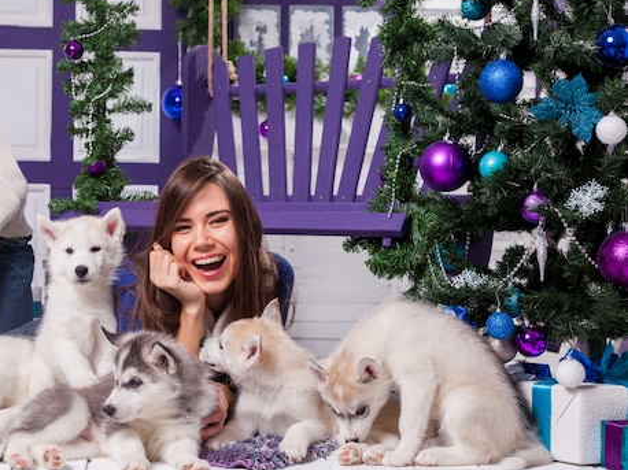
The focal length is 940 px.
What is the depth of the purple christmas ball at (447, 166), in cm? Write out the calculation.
Edges: (444, 140), (444, 192)
Physical size ~ 14.7 cm
Size in pixels = 192 - 140 = 52 px
Depth = focal length * physical size / size in pixels = 940 * 14.7 / 52 = 265.7 cm
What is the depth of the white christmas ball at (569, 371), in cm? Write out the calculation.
Edges: (554, 373), (586, 373)
Physical size ~ 7.5 cm
Size in pixels = 586 - 554 = 32 px
Depth = focal length * physical size / size in pixels = 940 * 7.5 / 32 = 220.3 cm
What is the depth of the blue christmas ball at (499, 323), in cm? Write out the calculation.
Edges: (484, 326), (515, 326)
Physical size ~ 8.0 cm
Size in pixels = 515 - 484 = 31 px
Depth = focal length * physical size / size in pixels = 940 * 8.0 / 31 = 242.6 cm
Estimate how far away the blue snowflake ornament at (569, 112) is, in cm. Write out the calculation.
Edges: (529, 108), (591, 139)
Physical size ~ 17.9 cm
Size in pixels = sqrt((591 - 529)**2 + (139 - 108)**2) = 69 px
Depth = focal length * physical size / size in pixels = 940 * 17.9 / 69 = 243.9 cm
